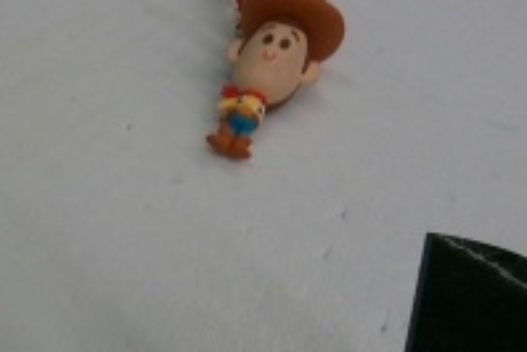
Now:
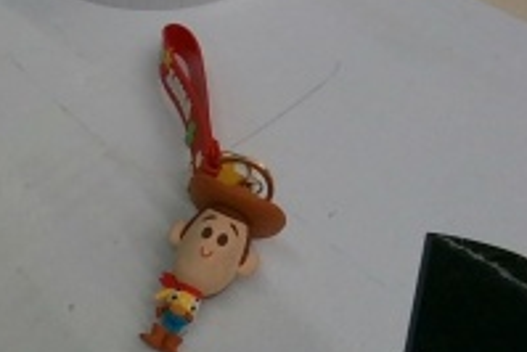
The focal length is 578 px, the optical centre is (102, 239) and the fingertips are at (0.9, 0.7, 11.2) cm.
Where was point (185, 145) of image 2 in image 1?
out of view
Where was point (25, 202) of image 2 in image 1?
[70, 47]
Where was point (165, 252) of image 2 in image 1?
[220, 76]
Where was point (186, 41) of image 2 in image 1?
out of view
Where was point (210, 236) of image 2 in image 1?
[272, 42]
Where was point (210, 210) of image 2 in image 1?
[269, 22]
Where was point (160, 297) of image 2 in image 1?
[223, 106]
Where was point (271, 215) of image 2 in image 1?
[332, 20]
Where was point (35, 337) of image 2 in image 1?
[95, 150]
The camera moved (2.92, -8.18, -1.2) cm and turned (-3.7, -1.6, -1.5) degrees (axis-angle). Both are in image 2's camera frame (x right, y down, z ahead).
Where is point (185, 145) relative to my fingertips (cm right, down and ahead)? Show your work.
Match in image 1: out of view, so can't triangulate
Estimated depth ≈ 26.9 cm
Right of the camera = (x − centre x) × depth / focal length = (185 − 102) × 26.9 / 578 = 3.9 cm
Down from the camera = (y − centre y) × depth / focal length = (145 − 239) × 26.9 / 578 = -4.4 cm
From the fingertips = (right, down, depth) − fingertips = (3.9, -4.4, 26.9) − (0.9, 0.7, 11.2) = (3.0, -5.1, 15.7) cm
Between the fingers? no
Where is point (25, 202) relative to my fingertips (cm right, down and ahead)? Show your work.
Match in image 1: (70, 47)
Lens distortion: small
Corrected for the turn = (70, 47) rotated by (3.7, 1.6, 1.5) degrees = (91, 4)
Parallax in y = 4 − 202 = -198 px
Pixels from centre = 4 − 239 = -235 px
Depth = (focal length × move down − pixels from centre × move ahead) / parallax = (578 × (-8.18) − (-235) × (-1.2)) / (-198) = (-4728.04 − 282) / (-198) = -5010.04 / (-198) = 25.3 cm
Right of the camera = (x − centre x) × depth / focal length = (25 − 102) × 25.3 / 578 = -3.4 cm
Down from the camera = (y − centre y) × depth / focal length = (202 − 239) × 25.3 / 578 = -1.6 cm
From the fingertips = (right, down, depth) − fingertips = (-3.4, -1.6, 25.3) − (0.9, 0.7, 11.2) = (-4.3, -2.3, 14.1) cm
Between the fingers? no
